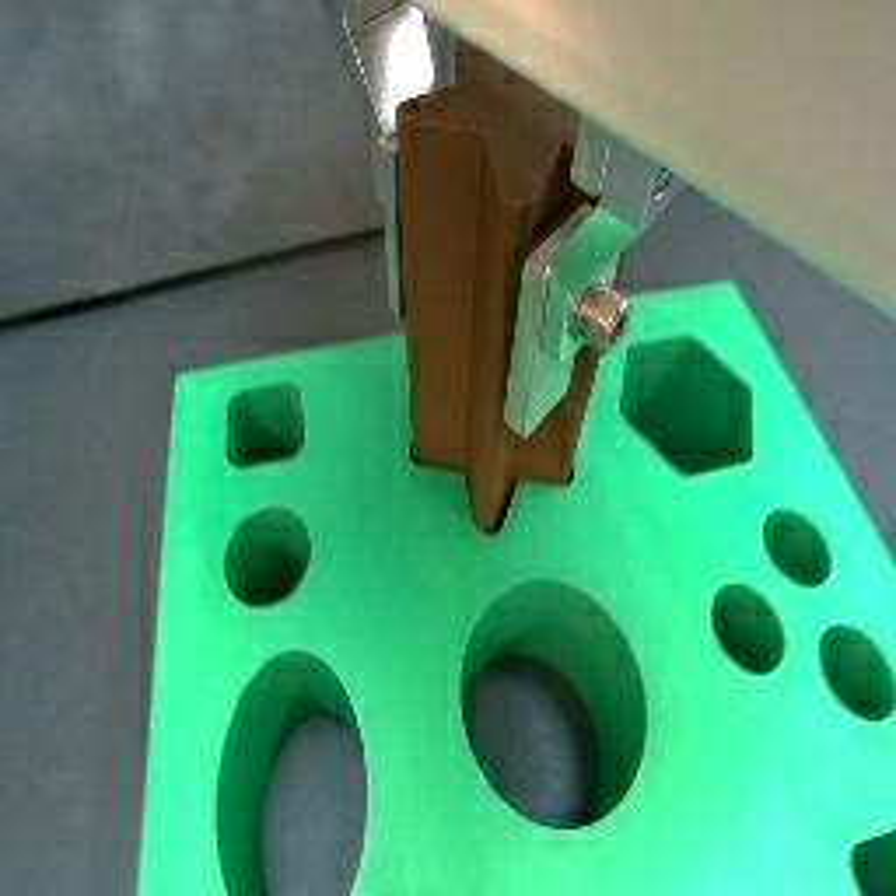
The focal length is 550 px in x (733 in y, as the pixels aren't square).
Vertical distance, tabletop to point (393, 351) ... 0.05 metres
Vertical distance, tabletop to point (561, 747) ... 0.00 metres
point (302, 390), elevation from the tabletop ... 0.05 metres
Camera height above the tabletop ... 0.20 metres
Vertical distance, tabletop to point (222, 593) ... 0.05 metres
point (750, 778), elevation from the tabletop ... 0.05 metres
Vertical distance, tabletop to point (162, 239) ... 0.02 metres
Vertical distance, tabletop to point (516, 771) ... 0.00 metres
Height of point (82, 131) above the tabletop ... 0.05 metres
